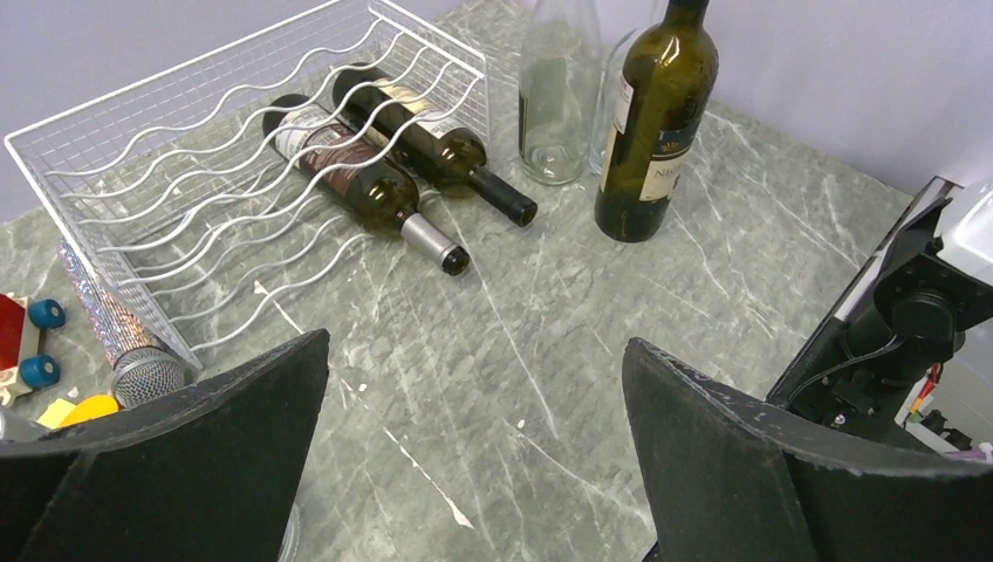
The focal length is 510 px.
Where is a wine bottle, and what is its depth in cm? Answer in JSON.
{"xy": [670, 63], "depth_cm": 38.4}
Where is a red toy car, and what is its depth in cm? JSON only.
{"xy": [29, 369], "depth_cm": 43.1}
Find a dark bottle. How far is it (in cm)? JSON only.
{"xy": [439, 149], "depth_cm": 52.3}
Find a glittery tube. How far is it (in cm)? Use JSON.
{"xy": [122, 334], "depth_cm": 43.2}
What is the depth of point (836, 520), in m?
0.060
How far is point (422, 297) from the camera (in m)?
0.501
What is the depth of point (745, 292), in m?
0.502
